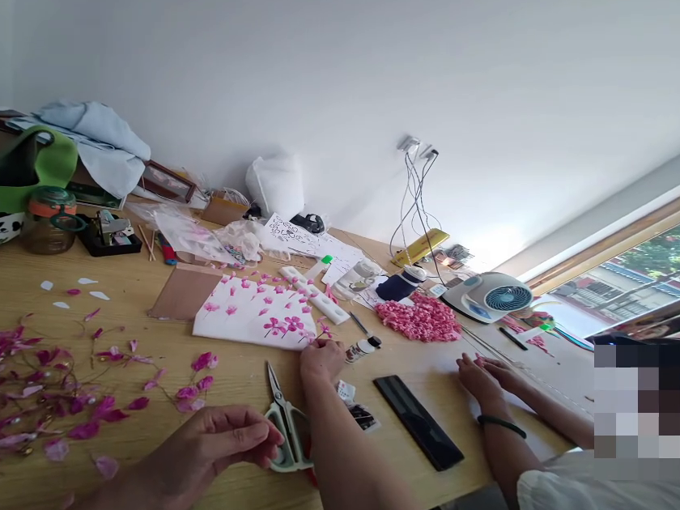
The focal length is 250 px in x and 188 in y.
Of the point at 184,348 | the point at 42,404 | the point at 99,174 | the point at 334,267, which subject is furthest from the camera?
the point at 334,267

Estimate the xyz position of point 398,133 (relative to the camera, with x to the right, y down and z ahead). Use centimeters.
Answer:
(29.3, -85.0, 143.7)

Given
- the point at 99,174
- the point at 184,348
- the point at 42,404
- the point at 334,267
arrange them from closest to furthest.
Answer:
the point at 42,404, the point at 184,348, the point at 99,174, the point at 334,267

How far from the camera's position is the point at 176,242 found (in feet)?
1.620

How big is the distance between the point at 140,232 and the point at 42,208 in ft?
0.860

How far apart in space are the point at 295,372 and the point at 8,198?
0.619m

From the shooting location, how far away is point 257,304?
19.98 inches

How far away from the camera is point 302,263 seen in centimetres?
91.4

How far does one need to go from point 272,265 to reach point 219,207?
332 millimetres

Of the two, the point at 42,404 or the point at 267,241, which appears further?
the point at 267,241

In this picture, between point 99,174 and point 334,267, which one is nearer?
point 99,174

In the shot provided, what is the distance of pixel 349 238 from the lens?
1668mm

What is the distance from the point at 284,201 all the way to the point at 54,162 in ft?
2.839

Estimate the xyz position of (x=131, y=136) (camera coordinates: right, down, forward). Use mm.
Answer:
(-524, -406, 504)

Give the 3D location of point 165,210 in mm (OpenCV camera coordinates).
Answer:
(-546, -184, 679)

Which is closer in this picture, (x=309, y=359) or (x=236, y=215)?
(x=309, y=359)

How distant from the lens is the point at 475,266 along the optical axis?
2.581m

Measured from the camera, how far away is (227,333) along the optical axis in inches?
17.28

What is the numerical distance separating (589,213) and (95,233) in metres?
3.972

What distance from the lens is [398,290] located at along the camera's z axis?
1.020 metres

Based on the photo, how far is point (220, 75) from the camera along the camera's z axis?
1488 millimetres

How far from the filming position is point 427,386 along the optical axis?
681 millimetres

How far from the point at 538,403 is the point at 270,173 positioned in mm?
1241
